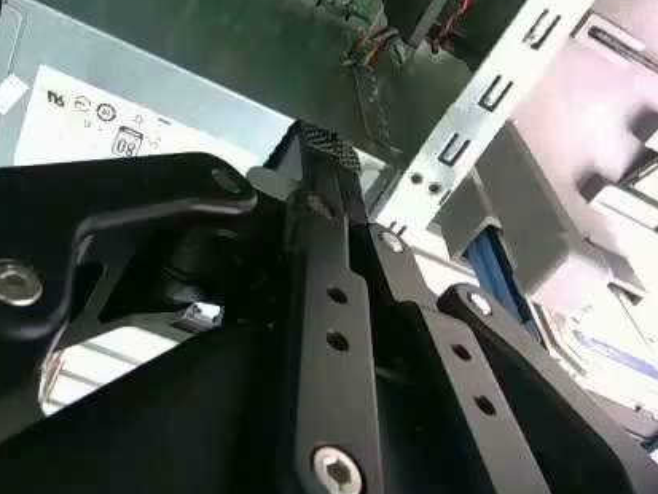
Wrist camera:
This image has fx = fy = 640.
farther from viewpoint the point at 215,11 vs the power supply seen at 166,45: the point at 215,11
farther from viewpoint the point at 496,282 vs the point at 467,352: the point at 496,282
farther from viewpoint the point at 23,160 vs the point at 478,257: the point at 478,257
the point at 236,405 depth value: 3.0 in
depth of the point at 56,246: 3.0 in
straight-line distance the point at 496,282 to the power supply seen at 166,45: 8.8 in
